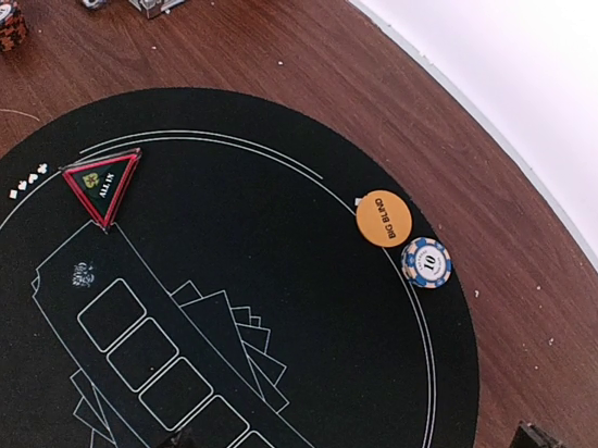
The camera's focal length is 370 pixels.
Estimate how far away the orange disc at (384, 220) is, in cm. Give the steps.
Real size ≈ 4.9 cm
Endpoints: (384, 190), (384, 247)
Size in pixels = 247 - 190 = 57 px
Distance from the camera = focal length × real size / size in pixels = 370 × 4.9 / 57 = 31.8 cm
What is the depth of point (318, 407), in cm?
25.2
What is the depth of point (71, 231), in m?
0.217
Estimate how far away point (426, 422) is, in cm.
27.6
